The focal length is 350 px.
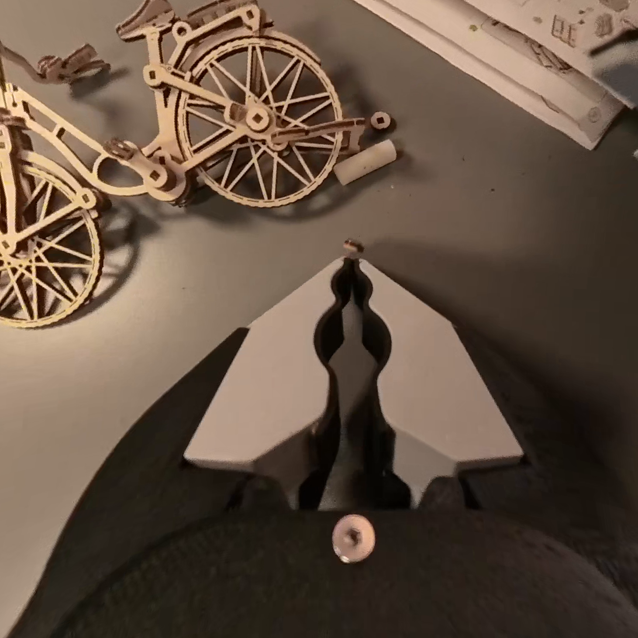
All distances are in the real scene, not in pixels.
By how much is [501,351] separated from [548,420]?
7.8 cm

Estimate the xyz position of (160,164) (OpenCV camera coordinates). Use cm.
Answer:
(-6.1, -6.1, 14.2)

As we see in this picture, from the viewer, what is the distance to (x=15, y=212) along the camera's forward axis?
151 mm

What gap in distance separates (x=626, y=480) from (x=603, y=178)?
0.127 metres

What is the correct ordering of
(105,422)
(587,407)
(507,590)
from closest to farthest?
(507,590), (587,407), (105,422)

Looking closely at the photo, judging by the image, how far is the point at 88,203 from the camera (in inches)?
5.80

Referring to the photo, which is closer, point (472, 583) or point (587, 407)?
point (472, 583)

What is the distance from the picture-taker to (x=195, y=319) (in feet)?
0.518

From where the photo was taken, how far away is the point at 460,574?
0.154ft

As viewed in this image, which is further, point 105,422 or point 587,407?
point 105,422

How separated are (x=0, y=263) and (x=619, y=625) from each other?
0.214 m

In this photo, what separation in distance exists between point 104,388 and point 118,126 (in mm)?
121

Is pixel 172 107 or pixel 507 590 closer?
pixel 507 590

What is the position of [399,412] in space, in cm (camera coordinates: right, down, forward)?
(1.7, 1.9, 7.3)

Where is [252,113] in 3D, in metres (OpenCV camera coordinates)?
(-0.025, -0.081, 0.136)

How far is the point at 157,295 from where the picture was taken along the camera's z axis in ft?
0.529

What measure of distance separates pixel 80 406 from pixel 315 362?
0.123 meters

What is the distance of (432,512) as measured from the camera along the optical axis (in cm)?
5.4

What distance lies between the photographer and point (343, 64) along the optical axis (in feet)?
0.537

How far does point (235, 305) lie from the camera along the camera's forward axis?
0.157 meters

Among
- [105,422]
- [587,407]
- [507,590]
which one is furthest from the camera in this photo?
[105,422]

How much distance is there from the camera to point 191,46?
0.140 m
